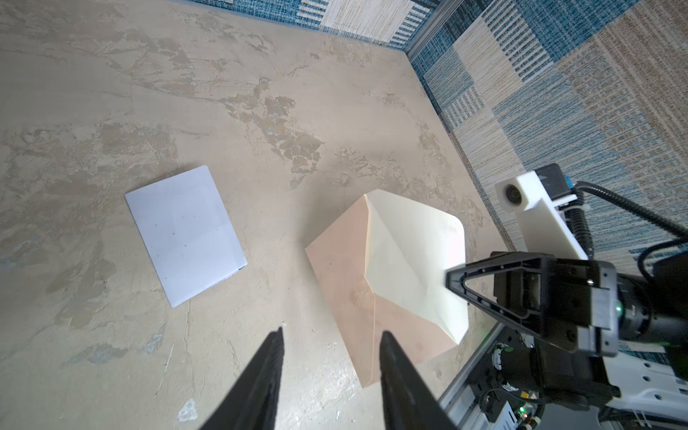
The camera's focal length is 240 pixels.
[request] Please provide the camera-relative position of the envelope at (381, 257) as an (x, y, z) triple in cm, using the convention x right, y down, z forward.
[reply] [4.8, 4.4, 23.0]
